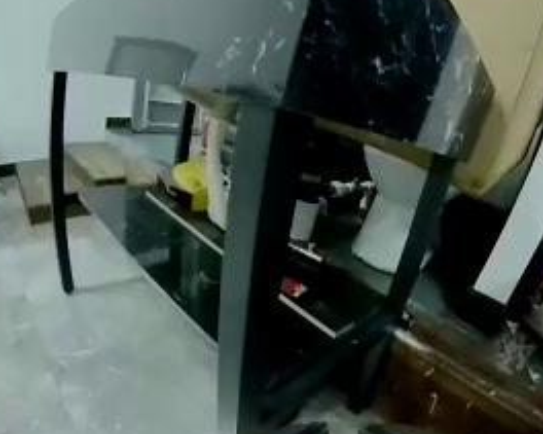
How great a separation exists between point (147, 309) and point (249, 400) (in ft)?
2.739

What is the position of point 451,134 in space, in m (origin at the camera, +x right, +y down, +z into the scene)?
(0.251, -0.127, 0.398)

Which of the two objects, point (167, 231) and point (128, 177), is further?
point (128, 177)

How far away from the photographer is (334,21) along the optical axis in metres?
0.177

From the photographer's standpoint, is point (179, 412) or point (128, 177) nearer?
point (179, 412)

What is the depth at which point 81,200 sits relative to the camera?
980 mm

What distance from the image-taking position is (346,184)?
3.847 ft

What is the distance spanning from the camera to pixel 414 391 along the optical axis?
642mm

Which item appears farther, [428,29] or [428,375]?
[428,375]

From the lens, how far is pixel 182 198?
989 millimetres

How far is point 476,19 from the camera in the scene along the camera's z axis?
0.470m

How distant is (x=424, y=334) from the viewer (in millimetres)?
662

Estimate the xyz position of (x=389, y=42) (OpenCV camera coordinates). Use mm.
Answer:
(85, -139, 219)

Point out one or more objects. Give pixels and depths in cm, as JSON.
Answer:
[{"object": "black marble-topped table", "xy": [307, 9], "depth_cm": 16.2}]

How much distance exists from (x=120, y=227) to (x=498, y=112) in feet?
2.904

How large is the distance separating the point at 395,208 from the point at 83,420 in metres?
1.029

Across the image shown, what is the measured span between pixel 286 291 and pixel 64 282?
0.873 meters

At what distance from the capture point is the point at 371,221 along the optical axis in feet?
3.221
